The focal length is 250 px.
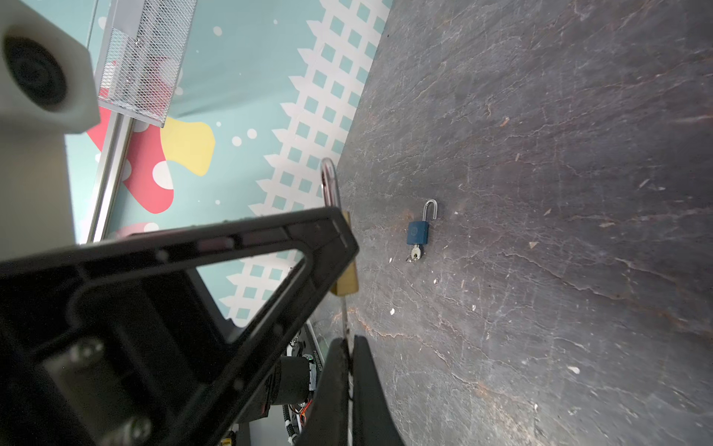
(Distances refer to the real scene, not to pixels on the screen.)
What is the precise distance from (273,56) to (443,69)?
1.309ft

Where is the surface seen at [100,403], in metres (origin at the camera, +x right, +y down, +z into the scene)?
(-0.057, 0.041, 0.057)

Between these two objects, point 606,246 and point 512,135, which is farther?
point 512,135

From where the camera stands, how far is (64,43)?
84 millimetres

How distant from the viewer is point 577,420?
0.475 ft

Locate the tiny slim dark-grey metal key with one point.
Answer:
(344,316)

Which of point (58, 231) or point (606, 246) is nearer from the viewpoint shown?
point (58, 231)

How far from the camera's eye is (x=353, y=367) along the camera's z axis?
0.077 meters

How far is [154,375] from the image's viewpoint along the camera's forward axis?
0.211ft

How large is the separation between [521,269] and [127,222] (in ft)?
2.260

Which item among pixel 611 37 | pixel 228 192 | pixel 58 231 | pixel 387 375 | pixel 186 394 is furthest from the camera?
pixel 228 192

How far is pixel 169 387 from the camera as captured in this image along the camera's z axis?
0.066 m

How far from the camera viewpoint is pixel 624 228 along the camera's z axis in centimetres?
14.8

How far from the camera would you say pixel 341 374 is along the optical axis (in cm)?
7.4

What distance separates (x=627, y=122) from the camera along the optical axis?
0.521 ft

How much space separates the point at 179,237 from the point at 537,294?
21.6 cm

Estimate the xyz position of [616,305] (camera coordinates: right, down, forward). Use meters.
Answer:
(0.153, 0.049, 0.143)

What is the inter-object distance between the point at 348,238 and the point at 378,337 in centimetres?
27.6
